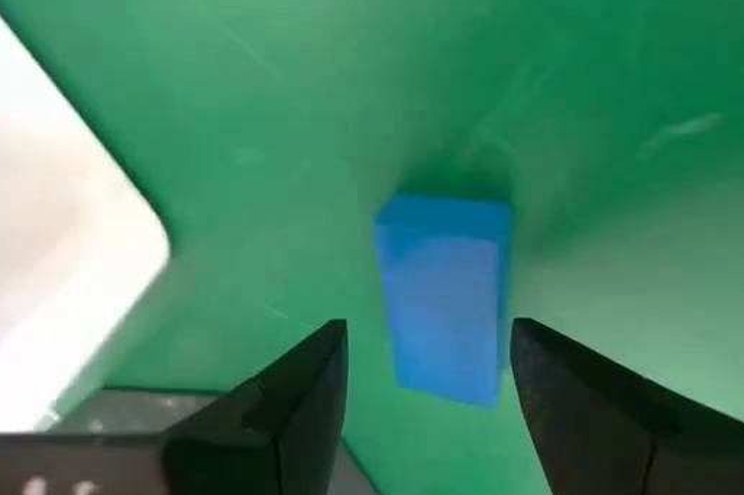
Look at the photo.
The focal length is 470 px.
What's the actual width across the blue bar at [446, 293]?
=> About 1.1 in across.
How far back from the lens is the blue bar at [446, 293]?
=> Estimated at 4.3 in.
